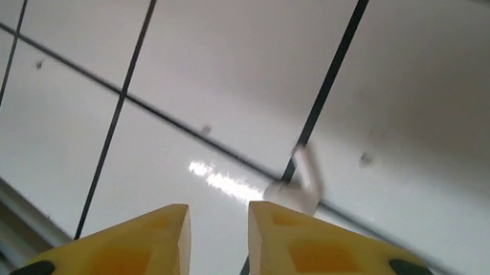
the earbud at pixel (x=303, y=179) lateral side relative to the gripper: Right
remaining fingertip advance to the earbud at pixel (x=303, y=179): 6.0 cm
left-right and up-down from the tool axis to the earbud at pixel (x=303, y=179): 3.8 cm right, then 3.9 cm down
